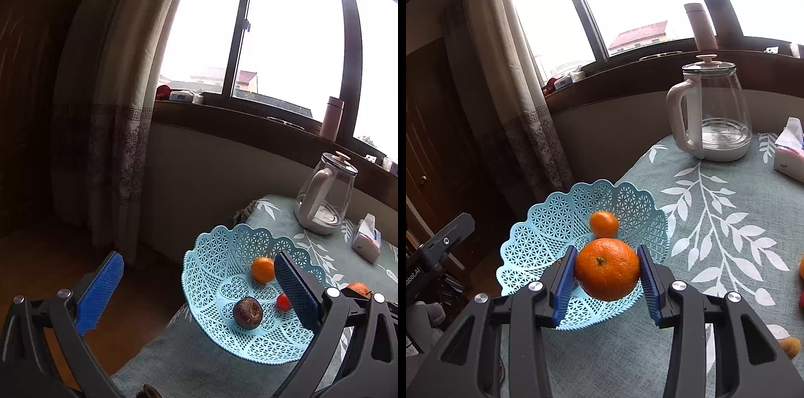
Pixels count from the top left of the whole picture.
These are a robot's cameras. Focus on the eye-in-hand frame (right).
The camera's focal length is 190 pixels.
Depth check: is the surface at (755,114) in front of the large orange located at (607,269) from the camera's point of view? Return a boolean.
False

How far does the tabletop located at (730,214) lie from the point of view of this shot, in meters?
About 0.218m.

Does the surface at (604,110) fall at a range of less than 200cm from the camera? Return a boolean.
True

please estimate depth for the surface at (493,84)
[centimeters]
About 72.1cm.

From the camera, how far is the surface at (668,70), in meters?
About 0.442m.

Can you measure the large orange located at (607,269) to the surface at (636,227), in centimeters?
About 15.6cm.

